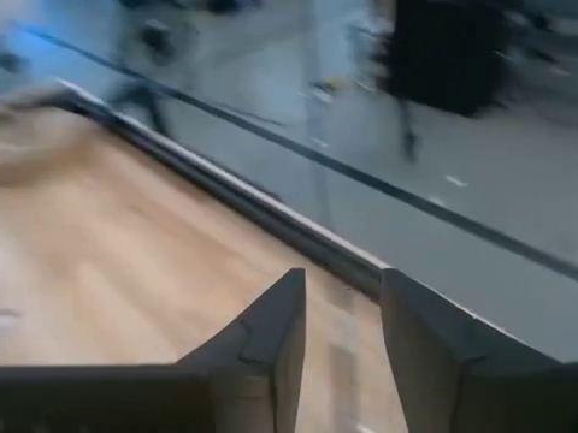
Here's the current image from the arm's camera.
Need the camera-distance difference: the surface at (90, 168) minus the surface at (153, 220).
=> 85 millimeters
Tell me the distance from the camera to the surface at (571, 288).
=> 1316 millimeters
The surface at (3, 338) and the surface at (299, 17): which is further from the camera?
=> the surface at (299, 17)
